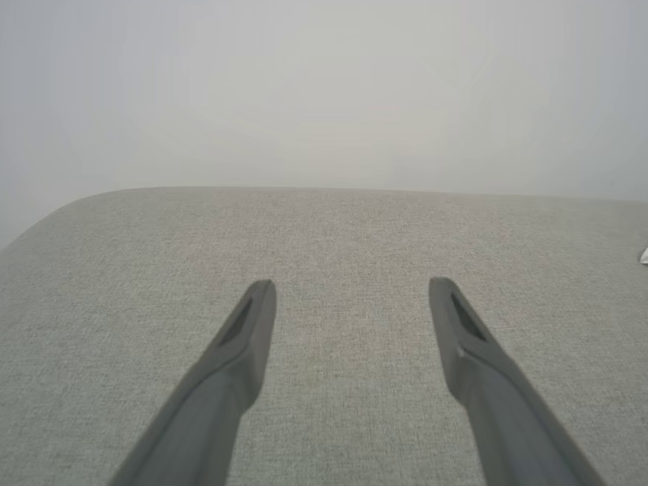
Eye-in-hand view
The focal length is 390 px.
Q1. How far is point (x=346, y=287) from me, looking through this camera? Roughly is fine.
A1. Approx. 30 centimetres

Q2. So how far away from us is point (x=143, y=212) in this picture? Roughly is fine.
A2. Approx. 43 centimetres

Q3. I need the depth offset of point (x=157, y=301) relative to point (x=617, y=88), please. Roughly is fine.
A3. Approx. -29 centimetres

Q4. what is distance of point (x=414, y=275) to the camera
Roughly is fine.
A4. Approx. 31 centimetres

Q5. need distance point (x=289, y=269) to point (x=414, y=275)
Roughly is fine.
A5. Approx. 10 centimetres

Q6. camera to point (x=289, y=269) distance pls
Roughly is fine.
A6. Approx. 33 centimetres

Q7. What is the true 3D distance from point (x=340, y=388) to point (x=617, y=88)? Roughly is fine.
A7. Approx. 69 centimetres

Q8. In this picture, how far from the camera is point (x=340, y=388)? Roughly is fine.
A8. Approx. 23 centimetres

